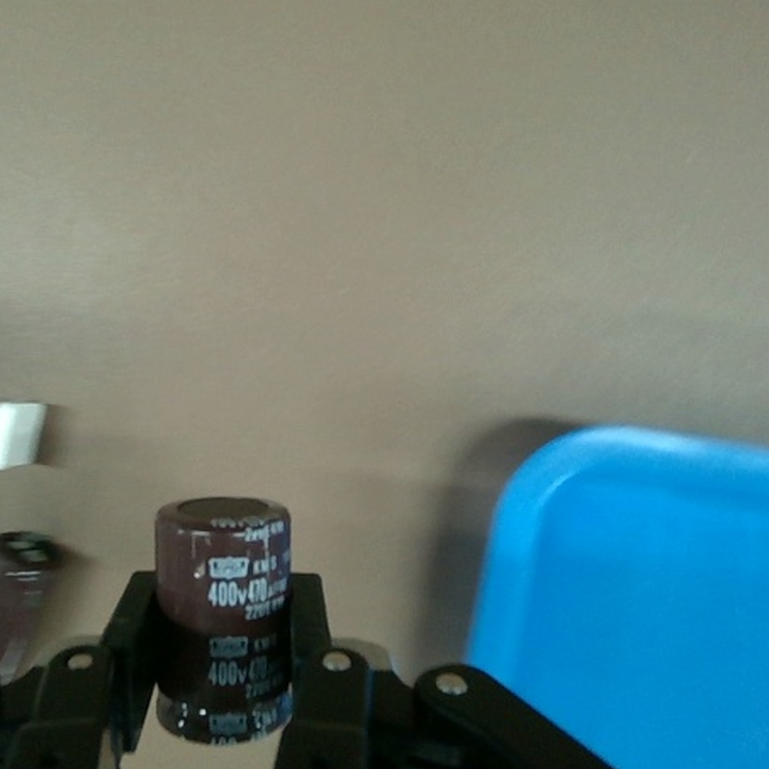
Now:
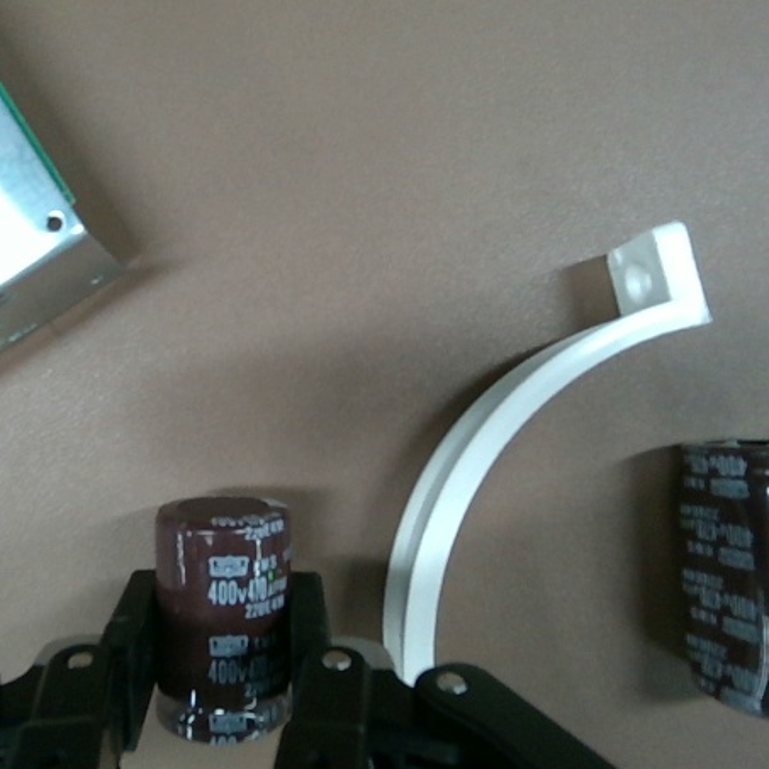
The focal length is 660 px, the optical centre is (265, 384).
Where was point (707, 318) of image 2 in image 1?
[0, 467]
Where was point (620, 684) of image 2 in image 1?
out of view
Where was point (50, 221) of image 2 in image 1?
out of view
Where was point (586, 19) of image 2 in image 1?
[79, 247]
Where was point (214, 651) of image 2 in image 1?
moved
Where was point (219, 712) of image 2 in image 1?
moved
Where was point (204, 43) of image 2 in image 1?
out of view
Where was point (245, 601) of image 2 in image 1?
moved
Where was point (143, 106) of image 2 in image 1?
out of view
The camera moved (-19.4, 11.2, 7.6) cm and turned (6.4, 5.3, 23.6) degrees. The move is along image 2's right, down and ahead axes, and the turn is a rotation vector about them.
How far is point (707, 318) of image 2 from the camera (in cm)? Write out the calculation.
Match in image 1: (0, 467)
Lens distortion: small
With the camera's turn undone = (0, 467) rotated by (-6.4, -5.3, -23.6) degrees = (-5, 667)
Disparity in x = -5 - 707 = -712 px
Pixels from centre = -5 - 265 = -270 px
Depth = (focal length · move right - pixels from centre · move ahead) / disparity = (660 · (-19.4) - (-270) · 7.6) / (-712) = (-12804 - (-2052)) / (-712) = -10752 / (-712) = 15.1 cm
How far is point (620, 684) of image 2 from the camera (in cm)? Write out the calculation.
Match in image 1: out of view, so can't triangulate
Depth ≈ 17.3 cm
